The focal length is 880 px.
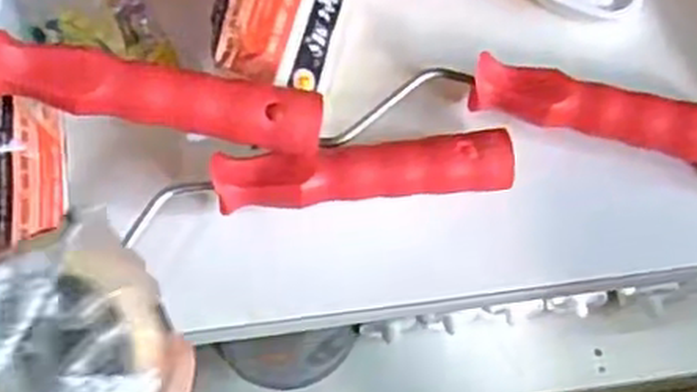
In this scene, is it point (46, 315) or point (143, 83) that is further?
point (143, 83)

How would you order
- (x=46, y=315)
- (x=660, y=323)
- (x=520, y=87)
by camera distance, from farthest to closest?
(x=660, y=323) > (x=520, y=87) > (x=46, y=315)

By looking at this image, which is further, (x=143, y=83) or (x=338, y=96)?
(x=338, y=96)

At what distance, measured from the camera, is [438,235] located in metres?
0.465

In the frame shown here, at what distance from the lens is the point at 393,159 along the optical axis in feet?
1.385

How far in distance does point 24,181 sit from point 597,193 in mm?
274

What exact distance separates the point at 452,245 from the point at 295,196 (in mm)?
100

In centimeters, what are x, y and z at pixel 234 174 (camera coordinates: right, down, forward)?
(-5.2, -1.0, 40.5)

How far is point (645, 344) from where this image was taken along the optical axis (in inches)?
27.42

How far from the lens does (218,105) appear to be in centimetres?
39.3

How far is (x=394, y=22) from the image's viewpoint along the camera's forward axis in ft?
1.619

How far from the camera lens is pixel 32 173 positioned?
0.395 m

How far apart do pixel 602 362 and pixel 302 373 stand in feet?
0.788

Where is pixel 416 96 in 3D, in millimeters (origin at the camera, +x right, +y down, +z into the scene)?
(37, -54, 467)

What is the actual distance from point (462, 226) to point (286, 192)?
10.5 centimetres

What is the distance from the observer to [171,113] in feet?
1.273

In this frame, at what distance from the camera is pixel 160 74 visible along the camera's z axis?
15.26 inches

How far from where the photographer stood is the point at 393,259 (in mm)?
468

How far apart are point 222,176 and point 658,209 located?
21.8cm

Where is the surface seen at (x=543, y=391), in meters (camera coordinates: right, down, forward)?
(0.155, 0.154, 0.690)

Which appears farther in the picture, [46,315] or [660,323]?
[660,323]

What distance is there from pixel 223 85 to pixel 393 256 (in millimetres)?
136

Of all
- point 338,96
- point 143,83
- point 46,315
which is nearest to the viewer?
point 46,315
